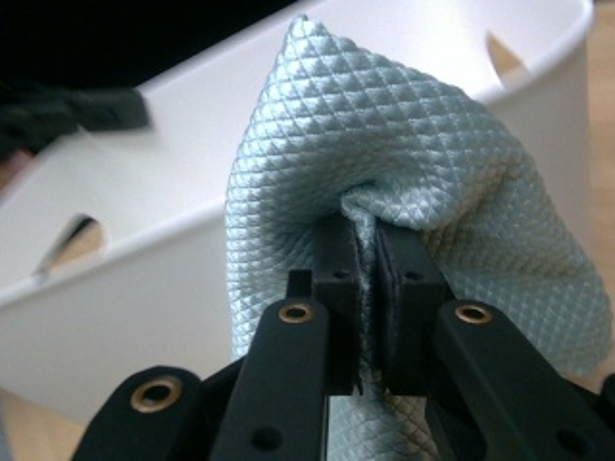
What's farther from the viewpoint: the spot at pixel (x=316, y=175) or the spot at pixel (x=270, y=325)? the spot at pixel (x=316, y=175)
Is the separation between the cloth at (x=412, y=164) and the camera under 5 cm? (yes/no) no
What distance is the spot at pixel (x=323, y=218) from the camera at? 10.2 cm
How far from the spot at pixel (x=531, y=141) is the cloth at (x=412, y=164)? 3.0 cm
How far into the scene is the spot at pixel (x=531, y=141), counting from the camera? 9.4 cm
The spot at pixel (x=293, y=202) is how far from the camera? 9.4 cm
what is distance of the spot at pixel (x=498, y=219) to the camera 9.4 cm
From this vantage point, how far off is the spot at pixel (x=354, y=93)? 8.2 cm
